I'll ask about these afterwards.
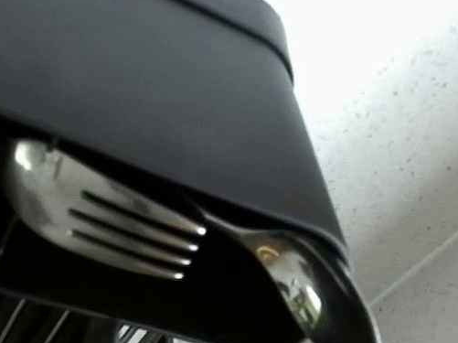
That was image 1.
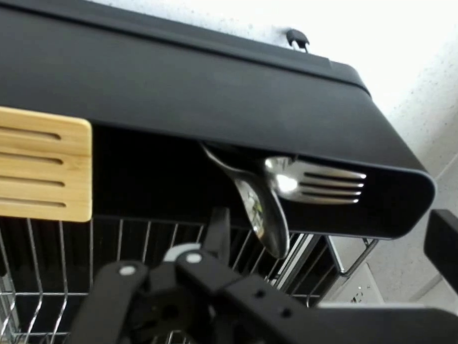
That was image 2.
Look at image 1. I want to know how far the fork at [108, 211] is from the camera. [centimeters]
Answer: 16.7 cm
